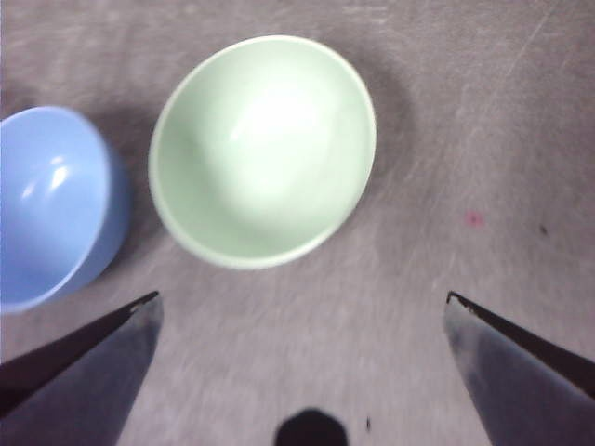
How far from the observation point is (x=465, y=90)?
0.882 ft

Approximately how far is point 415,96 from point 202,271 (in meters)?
0.188

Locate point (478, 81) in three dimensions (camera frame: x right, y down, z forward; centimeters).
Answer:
(11.0, -8.9, 26.8)

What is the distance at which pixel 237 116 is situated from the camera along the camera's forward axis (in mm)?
288

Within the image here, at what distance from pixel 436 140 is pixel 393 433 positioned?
17.8cm

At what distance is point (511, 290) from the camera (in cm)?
23.9

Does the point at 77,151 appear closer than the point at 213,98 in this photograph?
No

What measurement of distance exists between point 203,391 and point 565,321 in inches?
8.71

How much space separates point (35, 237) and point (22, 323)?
0.069 meters

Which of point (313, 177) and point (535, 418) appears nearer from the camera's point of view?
point (535, 418)

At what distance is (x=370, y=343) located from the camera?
254 mm

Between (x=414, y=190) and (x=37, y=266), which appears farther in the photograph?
(x=37, y=266)

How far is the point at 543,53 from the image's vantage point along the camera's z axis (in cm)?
26.0

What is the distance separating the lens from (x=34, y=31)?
0.386 meters

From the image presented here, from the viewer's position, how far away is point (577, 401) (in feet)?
0.261

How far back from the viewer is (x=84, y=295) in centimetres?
31.8

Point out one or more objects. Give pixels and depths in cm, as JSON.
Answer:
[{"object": "blue bowl", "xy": [50, 205], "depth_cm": 33.3}]

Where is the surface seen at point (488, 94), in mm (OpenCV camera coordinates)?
(115, -80, 264)
